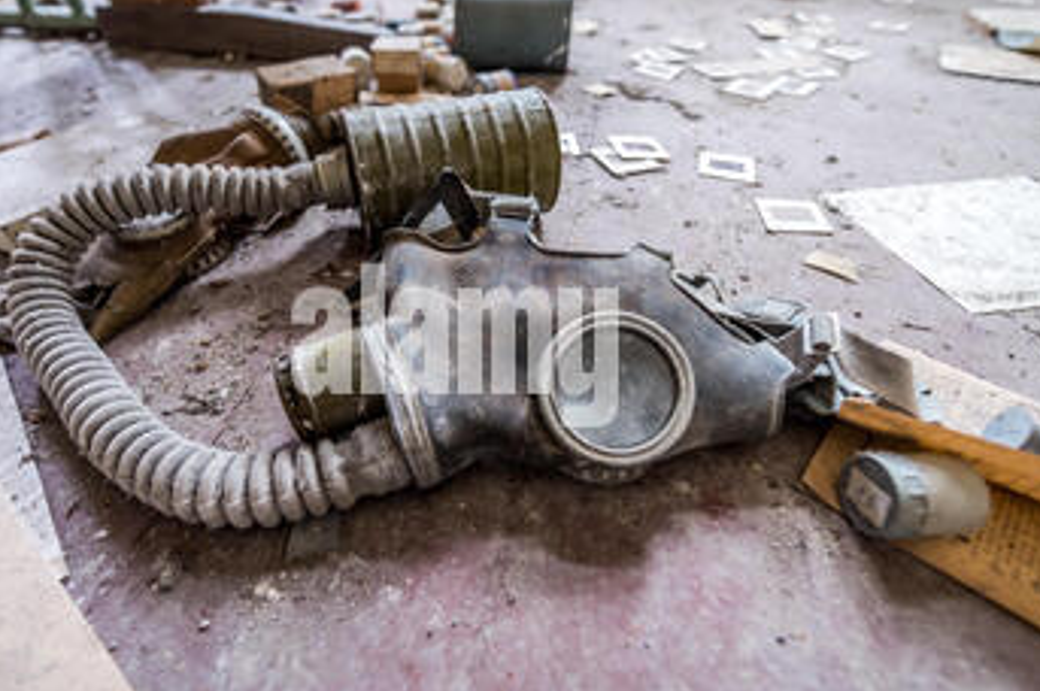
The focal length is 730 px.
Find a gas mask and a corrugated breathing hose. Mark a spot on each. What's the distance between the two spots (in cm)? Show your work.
Gas mask: pixel (435, 328), depth ≈ 35.7 cm
Corrugated breathing hose: pixel (116, 401), depth ≈ 38.7 cm
Gap in the image plane ≈ 17.3 cm
Depth gap = 38.7 − 35.7 = 3.0 cm
Distance = √(gap in the image plane² + depth gap²) = √(17.3² + 3.0²) = 17.6 cm
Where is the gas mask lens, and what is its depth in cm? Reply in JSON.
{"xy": [617, 389], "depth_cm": 35.5}
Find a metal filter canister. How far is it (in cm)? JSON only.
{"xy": [453, 143], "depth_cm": 47.3}
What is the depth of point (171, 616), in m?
0.34
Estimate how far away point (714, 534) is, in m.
0.35
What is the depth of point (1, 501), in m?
0.38
